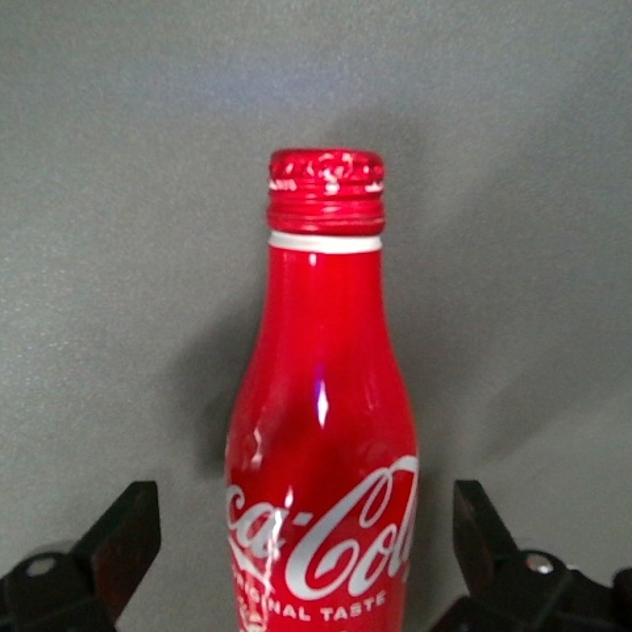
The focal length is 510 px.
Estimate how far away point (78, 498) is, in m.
0.160
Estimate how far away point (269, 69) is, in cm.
13.4
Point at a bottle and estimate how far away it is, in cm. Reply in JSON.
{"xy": [321, 444], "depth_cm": 12.0}
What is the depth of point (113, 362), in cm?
15.0
